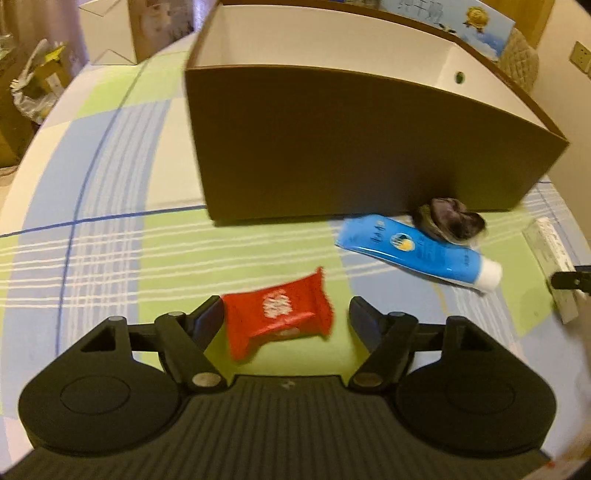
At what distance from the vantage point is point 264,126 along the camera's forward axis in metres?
0.132

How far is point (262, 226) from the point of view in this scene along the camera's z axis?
0.677 feet

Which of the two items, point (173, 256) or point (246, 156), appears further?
point (173, 256)

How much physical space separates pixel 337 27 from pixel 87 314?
1.310ft

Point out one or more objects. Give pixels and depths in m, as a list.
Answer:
- blue tube [417, 251]: 0.196 m
- small red packet [279, 319]: 0.141 m
- plaid-covered table [110, 229]: 0.188 m
- brown cardboard box [351, 147]: 0.152 m

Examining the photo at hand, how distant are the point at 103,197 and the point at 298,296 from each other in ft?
0.619

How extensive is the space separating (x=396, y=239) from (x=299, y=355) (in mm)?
114

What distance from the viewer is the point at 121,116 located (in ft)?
0.859

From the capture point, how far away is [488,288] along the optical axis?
18.0 centimetres

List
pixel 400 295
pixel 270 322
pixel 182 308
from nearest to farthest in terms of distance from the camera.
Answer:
pixel 270 322 < pixel 182 308 < pixel 400 295

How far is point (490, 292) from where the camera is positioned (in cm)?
19.2

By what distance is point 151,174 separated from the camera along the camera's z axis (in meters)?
0.220

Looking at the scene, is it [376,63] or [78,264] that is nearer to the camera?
[78,264]

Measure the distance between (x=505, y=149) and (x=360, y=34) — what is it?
0.805 feet

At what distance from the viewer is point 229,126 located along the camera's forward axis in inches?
5.07

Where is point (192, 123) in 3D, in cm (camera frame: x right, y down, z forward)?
(-4.8, -5.6, 12.4)

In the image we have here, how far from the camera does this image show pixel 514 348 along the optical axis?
0.163 m

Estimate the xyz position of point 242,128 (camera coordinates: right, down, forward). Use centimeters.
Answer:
(-2.4, -5.4, 13.1)
